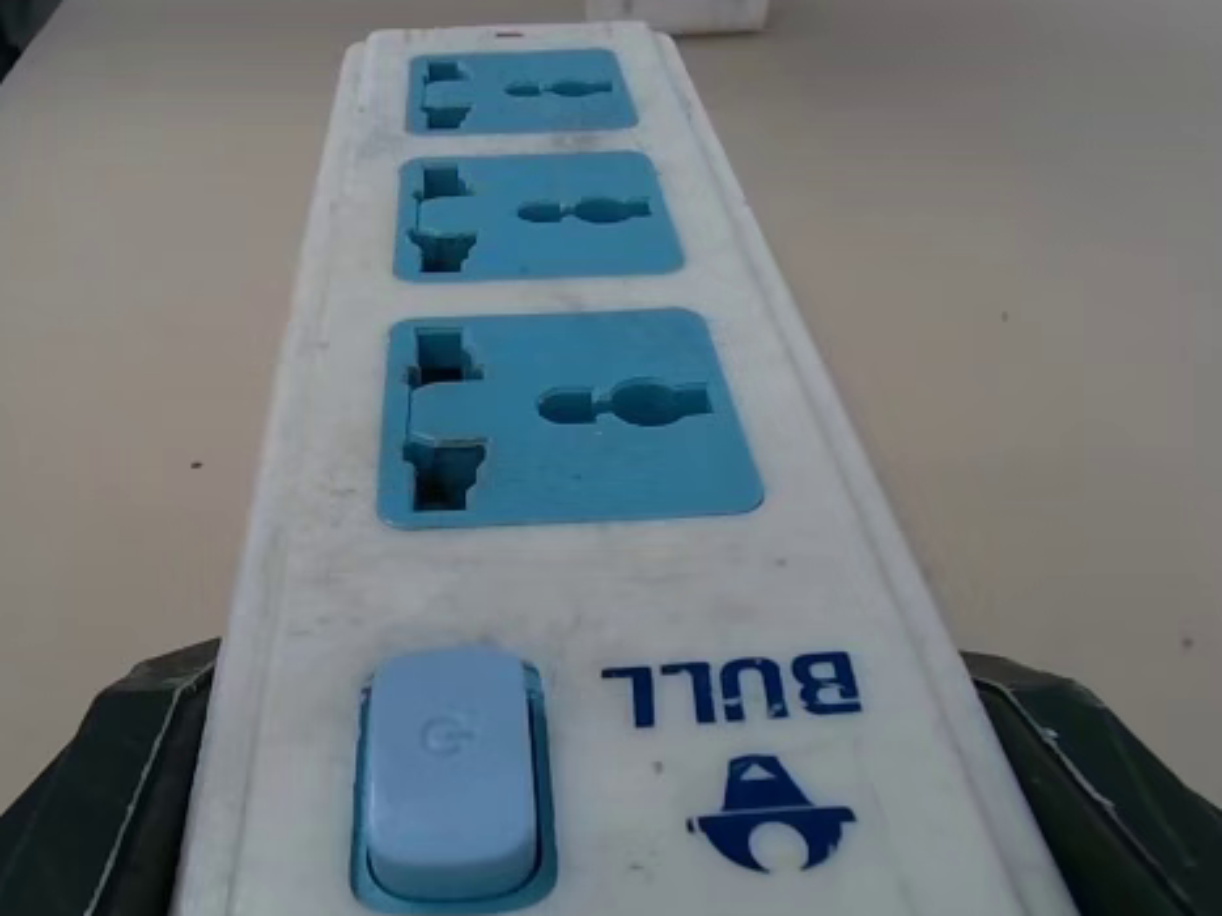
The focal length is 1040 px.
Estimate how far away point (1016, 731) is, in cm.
7.3
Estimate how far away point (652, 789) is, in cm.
6.8
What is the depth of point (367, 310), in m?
0.11
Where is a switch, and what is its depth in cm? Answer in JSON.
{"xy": [448, 815], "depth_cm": 6.4}
